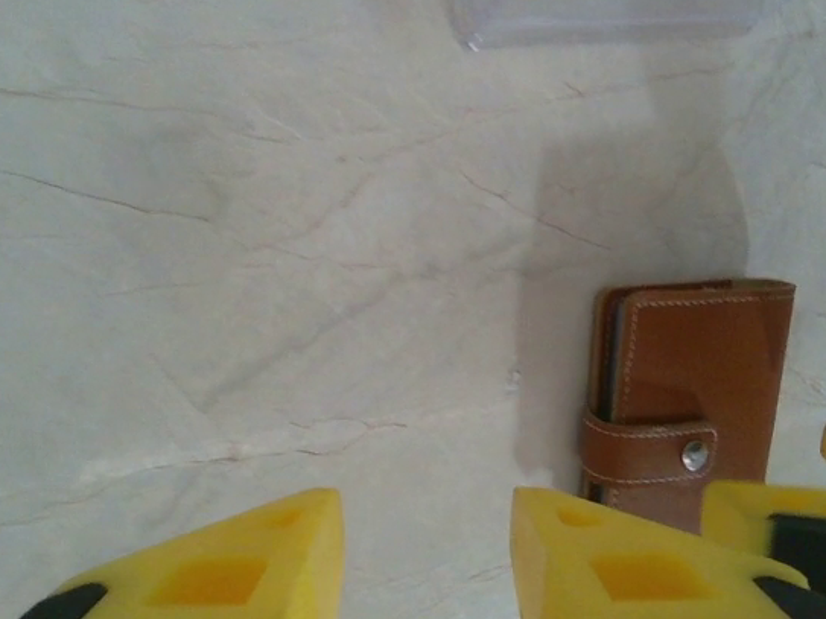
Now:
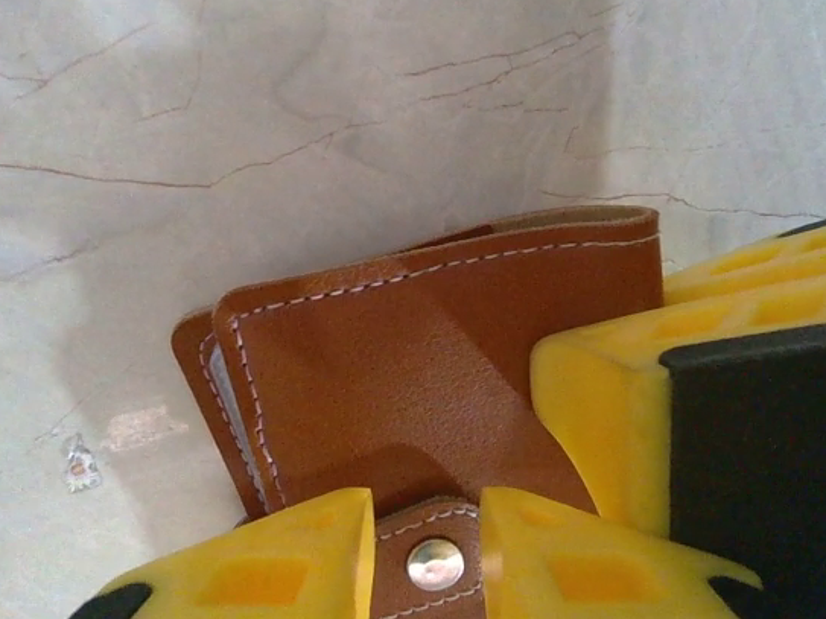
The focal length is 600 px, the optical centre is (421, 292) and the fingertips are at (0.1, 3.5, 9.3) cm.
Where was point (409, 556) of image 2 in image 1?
[684, 447]
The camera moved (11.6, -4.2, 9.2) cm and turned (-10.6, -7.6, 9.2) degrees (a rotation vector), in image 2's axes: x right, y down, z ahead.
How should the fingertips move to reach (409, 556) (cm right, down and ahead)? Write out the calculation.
In image 1: (684, 447)
Lens distortion: small
With the camera's turn undone = (684, 447) rotated by (10.6, 7.6, -9.2) degrees = (791, 288)
Parallax in x = 791 - 409 = 382 px
Pixels from centre = 791 - 421 = 370 px
Depth = (focal length · move right - pixels from centre · move ahead) / parallax = (600 · 11.6 - 370 · 9.2) / 382 = (6960 - 3404) / 382 = 3556 / 382 = 9.3 cm
Right of the camera = (x - centre x) · depth / focal length = (409 - 421) · 9.3 / 600 = -0.2 cm
Down from the camera = (y - centre y) · depth / focal length = (556 - 292) · 9.3 / 600 = 4.1 cm
Offset = (right, down, depth) - fingertips = (-0.2, 4.1, 9.3) - (0.1, 3.5, 9.3) = (-0.3, 0.6, 0.0) cm
Between the fingers? yes
